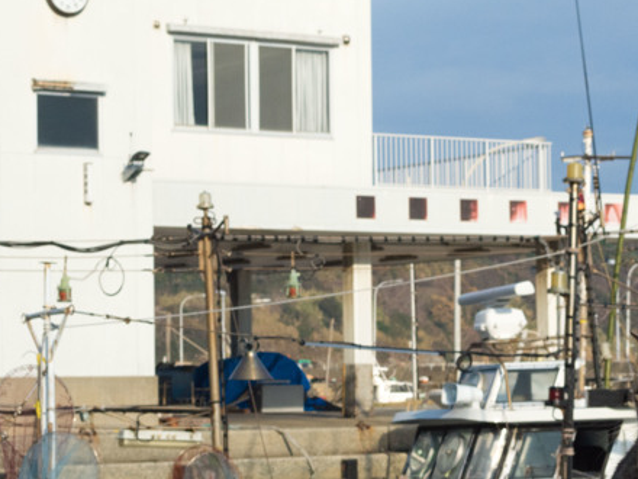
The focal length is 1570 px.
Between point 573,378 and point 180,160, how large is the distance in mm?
19624

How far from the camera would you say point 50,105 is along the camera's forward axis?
29.6m

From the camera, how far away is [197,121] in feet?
110

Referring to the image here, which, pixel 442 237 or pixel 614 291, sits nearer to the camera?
pixel 614 291

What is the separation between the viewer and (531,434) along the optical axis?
52.7ft

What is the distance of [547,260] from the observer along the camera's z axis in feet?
119

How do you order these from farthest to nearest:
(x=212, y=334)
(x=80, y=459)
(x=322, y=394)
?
(x=322, y=394), (x=212, y=334), (x=80, y=459)

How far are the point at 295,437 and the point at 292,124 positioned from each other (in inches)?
331

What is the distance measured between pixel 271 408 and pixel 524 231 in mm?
6913

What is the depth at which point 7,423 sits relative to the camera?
826 inches

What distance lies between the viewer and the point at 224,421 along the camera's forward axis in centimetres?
2017

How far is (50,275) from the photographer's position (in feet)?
96.0

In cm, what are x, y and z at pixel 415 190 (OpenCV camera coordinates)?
(210, -105, 3424)

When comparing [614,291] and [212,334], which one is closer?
[614,291]

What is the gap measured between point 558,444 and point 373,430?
13.2 m

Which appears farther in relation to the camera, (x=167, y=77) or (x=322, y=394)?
(x=322, y=394)

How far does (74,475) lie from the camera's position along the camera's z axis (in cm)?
1375

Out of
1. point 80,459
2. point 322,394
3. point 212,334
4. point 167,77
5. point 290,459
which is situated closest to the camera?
point 80,459

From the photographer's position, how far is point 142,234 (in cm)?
3039

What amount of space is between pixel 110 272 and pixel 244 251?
5.88 m

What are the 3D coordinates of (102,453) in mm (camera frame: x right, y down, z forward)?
(-3785, 3732, 27245)

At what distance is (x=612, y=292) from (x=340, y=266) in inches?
911

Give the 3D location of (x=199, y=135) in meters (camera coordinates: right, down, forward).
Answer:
(-2.52, -2.18, 33.26)
